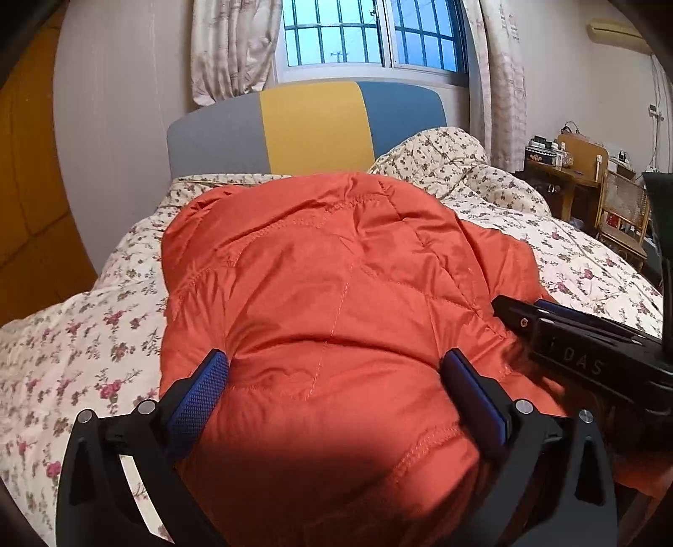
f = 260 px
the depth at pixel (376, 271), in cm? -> Approximately 12.4 centimeters.
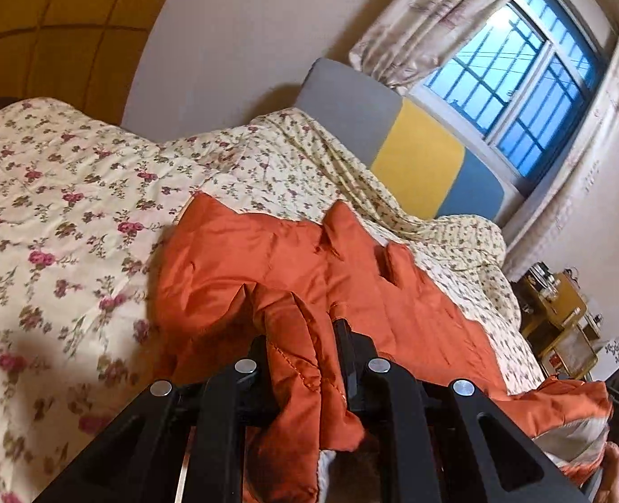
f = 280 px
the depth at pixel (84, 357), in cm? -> Approximately 15.2 centimeters.
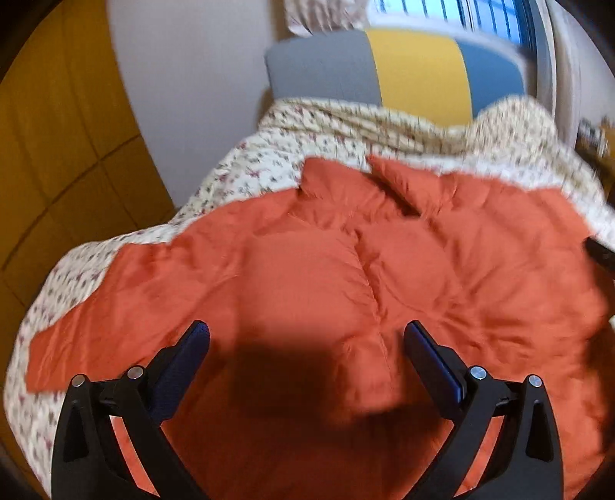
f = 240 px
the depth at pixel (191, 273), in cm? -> Approximately 20.7 centimeters.
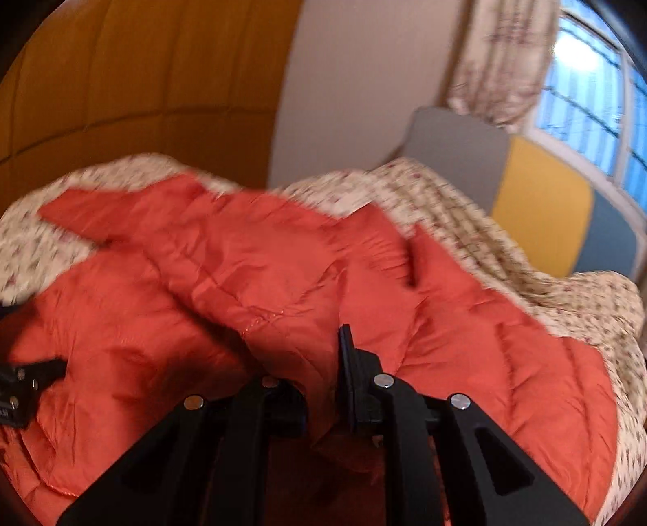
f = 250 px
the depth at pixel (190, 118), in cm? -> Approximately 96.6 centimeters.
